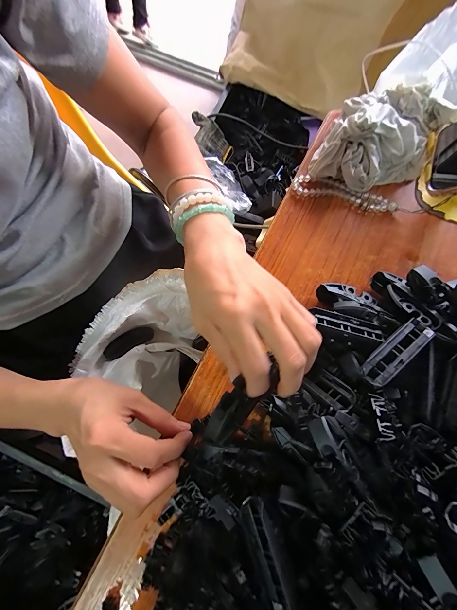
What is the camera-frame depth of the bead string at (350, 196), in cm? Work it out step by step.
Opposite edges: (291, 182), (397, 206)
Real size parallel to the image plane ≈ 12.2 cm
Size in pixels = √((397 − 291)² + (206 − 182)²) = 109 px
Focal length ≈ 270 px
Depth = focal length × real size / size in pixels = 270 × 12.2 / 109 = 30.2 cm
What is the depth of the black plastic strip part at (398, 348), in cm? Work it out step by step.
Opposite edges: (364, 378), (425, 317)
Real size parallel to the image plane ≈ 6.9 cm
Size in pixels = √((425 − 364)² + (378 − 317)²) = 86 px
Depth = focal length × real size / size in pixels = 270 × 6.9 / 86 = 21.7 cm
